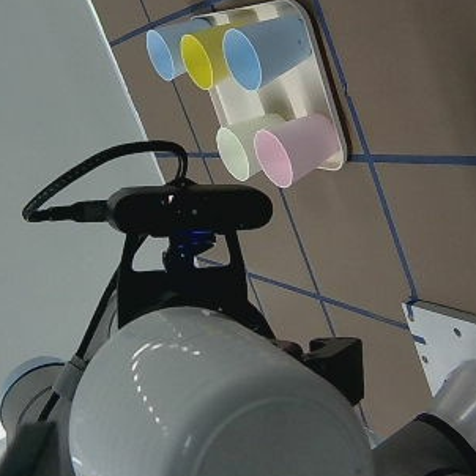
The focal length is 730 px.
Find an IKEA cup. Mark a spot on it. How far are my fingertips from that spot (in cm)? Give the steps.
Where the fingertips would meet: pixel (280, 441), depth ~ 16.0 cm
IKEA cup: pixel (290, 148), depth ~ 84.9 cm
Forward = object depth - fingertip depth = 84.9 - 16.0 = 68.9 cm
Right of the fingertips ~ 5.8 cm
Down from the fingertips ~ -8.2 cm
Distance = sqrt(forward**2 + right**2 + down**2) = sqrt(68.9**2 + 5.8**2 + (-8.2)**2) = 69.6 cm
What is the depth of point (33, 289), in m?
1.738
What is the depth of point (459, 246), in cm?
78.5
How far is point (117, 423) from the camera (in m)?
0.241
